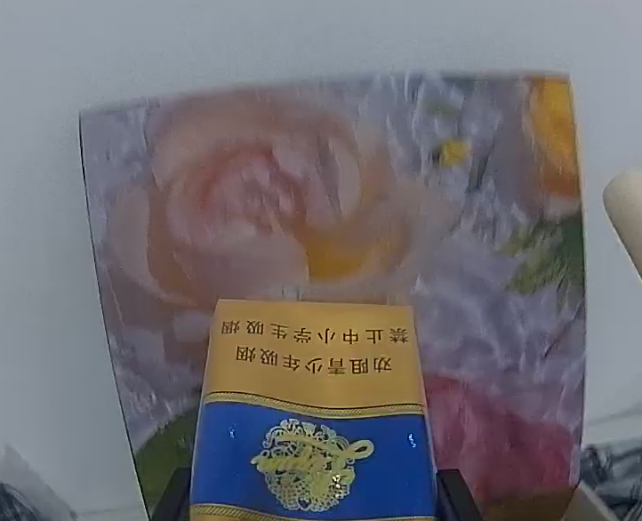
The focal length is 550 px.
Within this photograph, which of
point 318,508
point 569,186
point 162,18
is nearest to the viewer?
point 318,508

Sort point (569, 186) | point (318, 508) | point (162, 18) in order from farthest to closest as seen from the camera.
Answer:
point (569, 186), point (162, 18), point (318, 508)

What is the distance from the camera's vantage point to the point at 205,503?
91mm

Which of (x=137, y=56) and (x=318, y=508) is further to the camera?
(x=137, y=56)

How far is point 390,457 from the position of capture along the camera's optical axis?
0.102 metres

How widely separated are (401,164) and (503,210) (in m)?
0.067

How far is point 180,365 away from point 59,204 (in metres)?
0.124

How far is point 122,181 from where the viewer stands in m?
0.290

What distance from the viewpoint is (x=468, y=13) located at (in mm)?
313

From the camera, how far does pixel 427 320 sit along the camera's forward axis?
12.24 inches

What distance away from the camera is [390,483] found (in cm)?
9.8

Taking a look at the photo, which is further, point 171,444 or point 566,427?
point 566,427

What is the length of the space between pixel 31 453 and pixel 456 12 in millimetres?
422

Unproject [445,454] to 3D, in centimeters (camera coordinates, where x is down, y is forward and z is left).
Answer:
(11.9, 31.8, -7.8)

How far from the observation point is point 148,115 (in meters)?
0.290

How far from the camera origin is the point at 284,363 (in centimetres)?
11.6

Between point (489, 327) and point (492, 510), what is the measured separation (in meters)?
0.112

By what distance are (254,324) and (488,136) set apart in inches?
9.21

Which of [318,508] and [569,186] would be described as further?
[569,186]

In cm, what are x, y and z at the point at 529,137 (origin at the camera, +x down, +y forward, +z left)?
(-7.7, 30.9, -12.5)

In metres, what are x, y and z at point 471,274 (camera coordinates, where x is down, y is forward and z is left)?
(0.007, 0.312, -0.088)

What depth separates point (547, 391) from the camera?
0.322 meters

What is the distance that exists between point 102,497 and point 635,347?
1.504 feet
